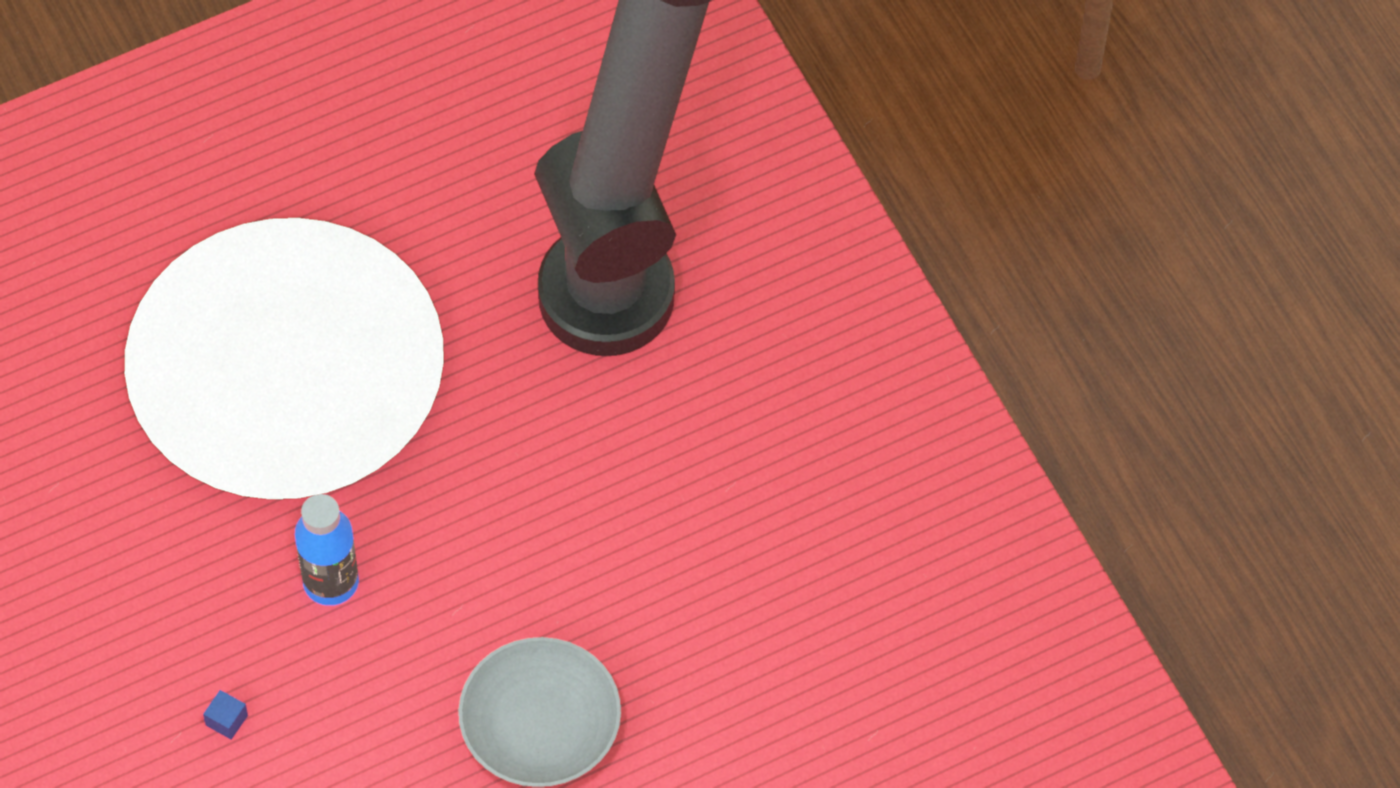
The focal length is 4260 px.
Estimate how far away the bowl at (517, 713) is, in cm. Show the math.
Physical span ≈ 13.0 cm
Endpoints: (459, 718), (619, 705)
Span in the image = √((619 − 459)² + (718 − 705)²) = 161 px
Distance = focal length × physical span ÷ span in the image = 4260 × 13.0 ÷ 161 = 344.0 cm
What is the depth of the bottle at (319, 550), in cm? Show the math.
Physical span ≈ 4.5 cm
Endpoints: (298, 554), (354, 545)
Span in the image = √((354 − 298)² + (554 − 545)²) = 57 px
Distance = focal length × physical span ÷ span in the image = 4260 × 4.5 ÷ 57 = 336.3 cm
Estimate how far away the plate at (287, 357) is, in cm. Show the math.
Physical span ≈ 26.8 cm
Endpoints: (128, 389), (439, 327)
Span in the image = √((439 − 128)² + (389 − 327)²) = 317 px
Distance = focal length × physical span ÷ span in the image = 4260 × 26.8 ÷ 317 = 360.2 cm
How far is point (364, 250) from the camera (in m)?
3.655
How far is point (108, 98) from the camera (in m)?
3.741
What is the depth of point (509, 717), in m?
3.468
